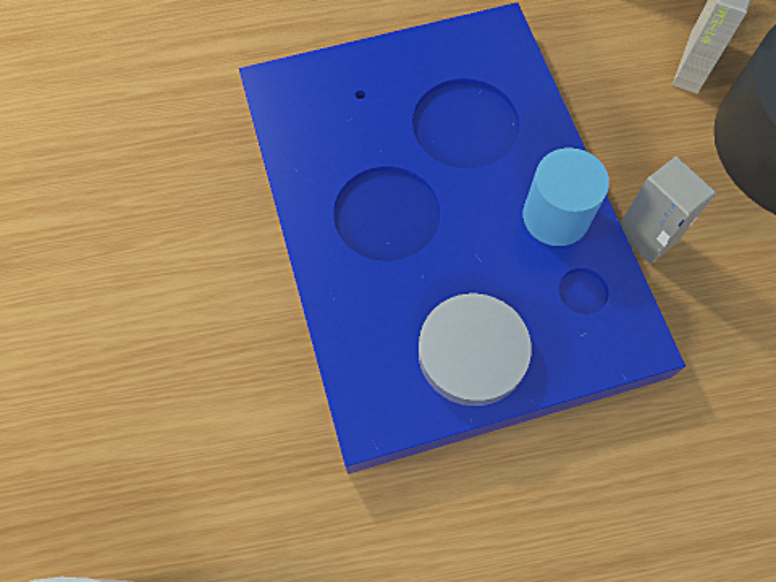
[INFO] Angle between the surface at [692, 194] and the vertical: 90°
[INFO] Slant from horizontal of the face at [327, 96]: 0°
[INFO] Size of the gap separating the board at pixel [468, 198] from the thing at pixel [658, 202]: 5 millimeters
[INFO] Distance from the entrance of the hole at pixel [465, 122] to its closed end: 4 millimeters
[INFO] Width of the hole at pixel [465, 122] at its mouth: 54 millimeters
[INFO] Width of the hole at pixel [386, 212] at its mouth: 51 millimeters
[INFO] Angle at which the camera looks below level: 68°
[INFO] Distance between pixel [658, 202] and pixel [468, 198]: 87 millimeters
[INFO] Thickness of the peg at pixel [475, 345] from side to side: 48 millimeters
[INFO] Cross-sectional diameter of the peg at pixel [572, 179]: 32 millimeters
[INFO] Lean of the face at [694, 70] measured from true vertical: 0°
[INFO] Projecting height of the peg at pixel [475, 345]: 10 millimeters
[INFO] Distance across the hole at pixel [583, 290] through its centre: 23 millimeters
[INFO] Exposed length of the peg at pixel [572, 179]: 34 millimeters
